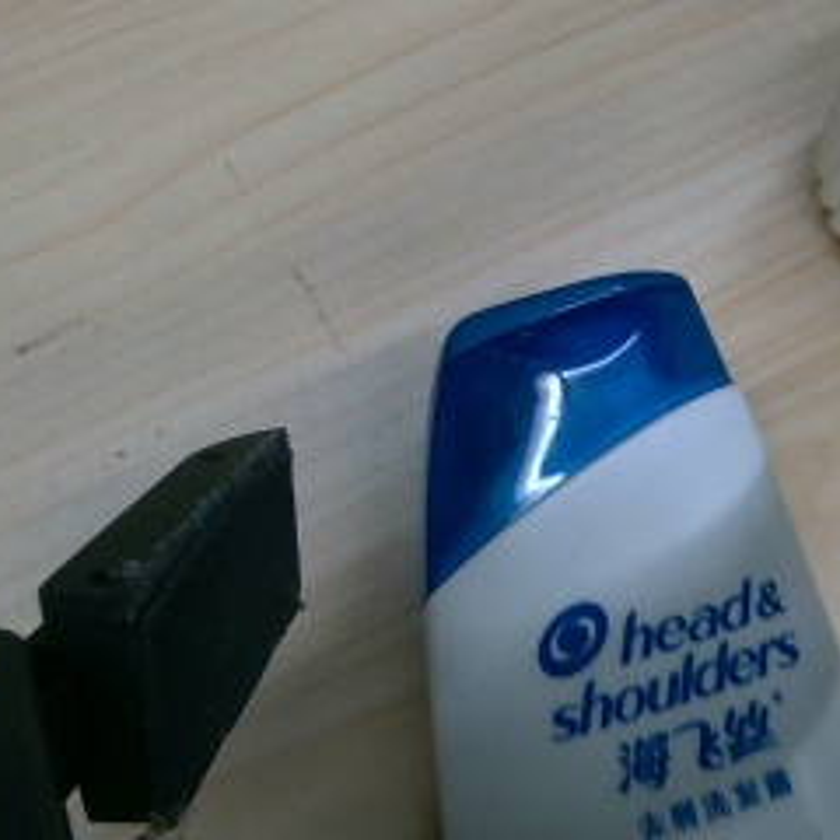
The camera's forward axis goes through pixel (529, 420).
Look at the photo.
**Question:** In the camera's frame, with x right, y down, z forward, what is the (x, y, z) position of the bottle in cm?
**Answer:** (1.5, 3.6, 9.3)

